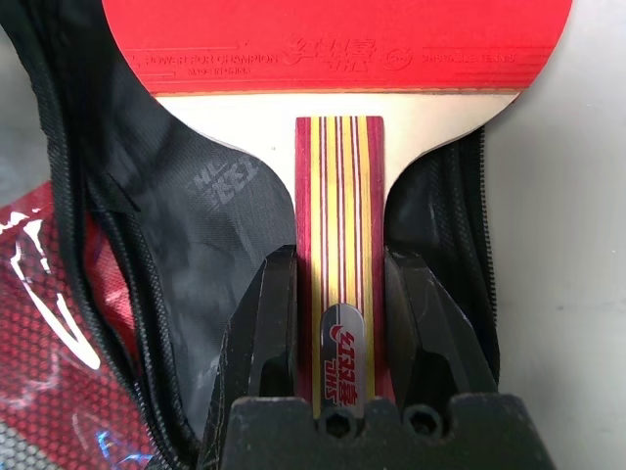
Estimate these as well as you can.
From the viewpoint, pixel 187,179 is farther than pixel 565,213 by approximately 0.021 m.
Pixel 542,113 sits 0.129 m from the camera.
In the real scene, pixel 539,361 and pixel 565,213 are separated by 0.049 m, point to point.
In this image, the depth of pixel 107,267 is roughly 0.149 m.
